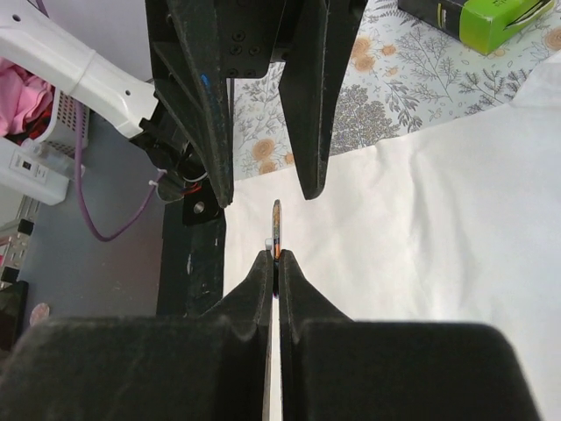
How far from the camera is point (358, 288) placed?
0.384 m

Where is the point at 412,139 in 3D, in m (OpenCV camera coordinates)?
(0.165, -0.093, 0.431)

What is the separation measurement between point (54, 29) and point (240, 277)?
0.357 meters

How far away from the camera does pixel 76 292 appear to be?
23.23 inches

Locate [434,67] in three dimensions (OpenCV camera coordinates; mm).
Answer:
(210, -200, 466)

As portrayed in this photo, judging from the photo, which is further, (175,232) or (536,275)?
(175,232)

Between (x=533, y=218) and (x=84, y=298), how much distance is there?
643 millimetres

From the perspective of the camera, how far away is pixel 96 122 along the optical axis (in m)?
0.810

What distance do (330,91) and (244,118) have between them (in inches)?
18.35

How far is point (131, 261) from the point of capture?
1.848 ft

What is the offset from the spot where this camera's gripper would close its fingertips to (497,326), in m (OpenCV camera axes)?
(0.201, 0.084, 0.165)

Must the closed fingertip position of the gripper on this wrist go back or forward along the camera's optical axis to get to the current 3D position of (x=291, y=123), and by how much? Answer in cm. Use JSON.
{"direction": "forward", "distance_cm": 2.3}

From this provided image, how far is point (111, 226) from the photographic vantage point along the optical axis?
0.623m

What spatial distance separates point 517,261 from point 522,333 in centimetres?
6.7

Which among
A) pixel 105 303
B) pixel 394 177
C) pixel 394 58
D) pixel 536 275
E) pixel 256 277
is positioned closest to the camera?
pixel 256 277

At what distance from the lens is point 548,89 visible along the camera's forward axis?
36.4 centimetres

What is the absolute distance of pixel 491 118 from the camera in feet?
1.307

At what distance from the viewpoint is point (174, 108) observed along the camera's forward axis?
0.544ft

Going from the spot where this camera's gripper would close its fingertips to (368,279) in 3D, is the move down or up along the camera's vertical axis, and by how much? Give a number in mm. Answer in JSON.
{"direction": "down", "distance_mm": 53}

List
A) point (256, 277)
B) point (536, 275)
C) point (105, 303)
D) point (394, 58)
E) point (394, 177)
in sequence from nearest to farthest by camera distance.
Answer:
point (256, 277) → point (536, 275) → point (394, 177) → point (394, 58) → point (105, 303)

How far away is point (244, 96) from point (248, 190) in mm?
204

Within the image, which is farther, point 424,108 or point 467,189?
point 424,108

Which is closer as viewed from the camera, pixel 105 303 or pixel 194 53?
pixel 194 53

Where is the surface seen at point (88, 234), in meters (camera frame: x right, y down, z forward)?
(-0.360, 0.038, 0.642)

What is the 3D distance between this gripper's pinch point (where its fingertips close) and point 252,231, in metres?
0.332

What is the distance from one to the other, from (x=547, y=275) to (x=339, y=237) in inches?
8.11

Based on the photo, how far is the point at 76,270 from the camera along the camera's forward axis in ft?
2.019
